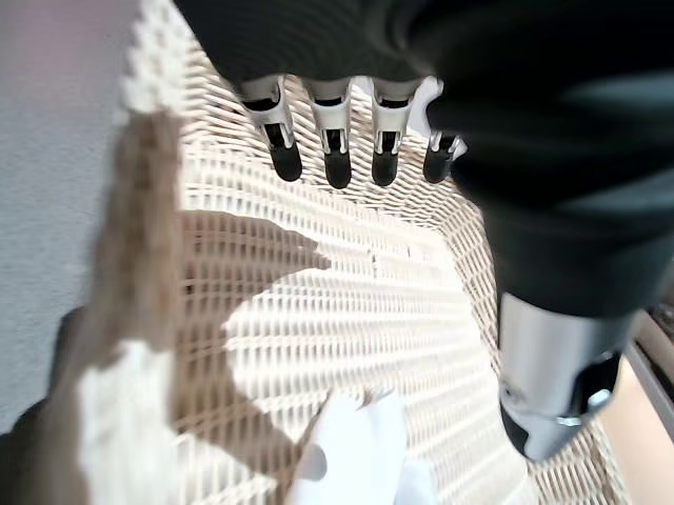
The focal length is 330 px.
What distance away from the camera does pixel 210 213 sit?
0.183 meters

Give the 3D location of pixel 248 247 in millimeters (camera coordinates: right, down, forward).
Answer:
(-56, -14, 191)

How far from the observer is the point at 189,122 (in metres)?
0.182

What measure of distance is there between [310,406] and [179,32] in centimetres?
18.8

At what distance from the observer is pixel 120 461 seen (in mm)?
88

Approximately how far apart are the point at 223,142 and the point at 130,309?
5.33 inches

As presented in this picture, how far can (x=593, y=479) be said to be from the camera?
24.7 centimetres

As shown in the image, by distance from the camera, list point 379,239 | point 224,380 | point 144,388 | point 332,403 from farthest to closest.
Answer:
1. point 379,239
2. point 332,403
3. point 224,380
4. point 144,388

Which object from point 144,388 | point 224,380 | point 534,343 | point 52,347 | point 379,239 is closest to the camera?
point 534,343

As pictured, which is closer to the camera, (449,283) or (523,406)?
(523,406)

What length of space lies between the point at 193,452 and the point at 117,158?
0.368 ft

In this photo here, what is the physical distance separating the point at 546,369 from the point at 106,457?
0.359 ft

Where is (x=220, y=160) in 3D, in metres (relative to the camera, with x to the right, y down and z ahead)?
(-0.075, -0.068, 0.201)

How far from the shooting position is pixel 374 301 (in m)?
0.241

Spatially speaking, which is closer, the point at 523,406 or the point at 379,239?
the point at 523,406

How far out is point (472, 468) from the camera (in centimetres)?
22.8

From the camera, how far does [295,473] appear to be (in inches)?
5.94

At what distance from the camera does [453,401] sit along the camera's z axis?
0.818 feet

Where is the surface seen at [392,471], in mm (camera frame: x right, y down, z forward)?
(27, 111, 183)

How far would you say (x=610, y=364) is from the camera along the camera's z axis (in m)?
0.065

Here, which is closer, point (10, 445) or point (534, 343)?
point (534, 343)

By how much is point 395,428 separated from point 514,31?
20.0cm

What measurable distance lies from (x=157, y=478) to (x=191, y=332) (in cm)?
5.6
